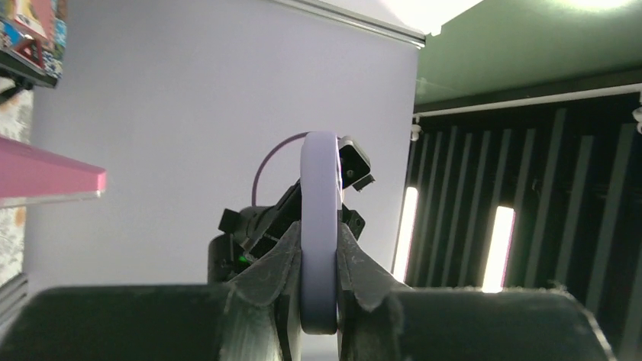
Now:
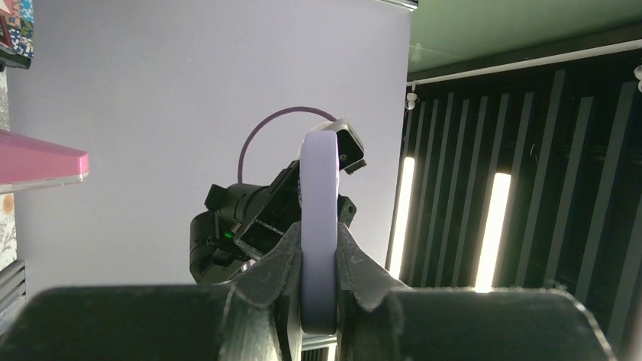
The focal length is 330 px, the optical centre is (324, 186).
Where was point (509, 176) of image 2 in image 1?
[511, 210]
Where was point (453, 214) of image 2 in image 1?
[455, 246]
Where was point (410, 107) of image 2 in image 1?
[414, 139]
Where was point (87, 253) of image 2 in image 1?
[90, 269]
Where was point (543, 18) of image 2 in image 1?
[543, 60]
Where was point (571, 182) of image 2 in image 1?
[573, 218]
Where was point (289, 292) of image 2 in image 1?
on the gripper
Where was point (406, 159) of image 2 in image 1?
[409, 188]
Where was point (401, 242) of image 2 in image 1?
[402, 272]
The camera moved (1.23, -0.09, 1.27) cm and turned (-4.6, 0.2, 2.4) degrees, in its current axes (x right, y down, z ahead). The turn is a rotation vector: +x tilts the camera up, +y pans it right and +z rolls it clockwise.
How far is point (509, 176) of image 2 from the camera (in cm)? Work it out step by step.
Match in image 1: (511, 210)
Lens distortion: small
Corrected for the turn = (511, 210) rotated by (4.6, -0.2, -2.4) degrees = (509, 176)
Shift in x = 509 − 509 = 0 px, too small to triangulate
Depth by eye ≈ 192.4 cm
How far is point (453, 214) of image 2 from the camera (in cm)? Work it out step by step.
Match in image 1: (455, 246)
Lens distortion: small
Corrected for the turn = (455, 246) rotated by (4.6, -0.2, -2.4) degrees = (454, 213)
Shift in x = 454 − 453 = 1 px, too small to triangulate
Depth by eye ≈ 236.6 cm
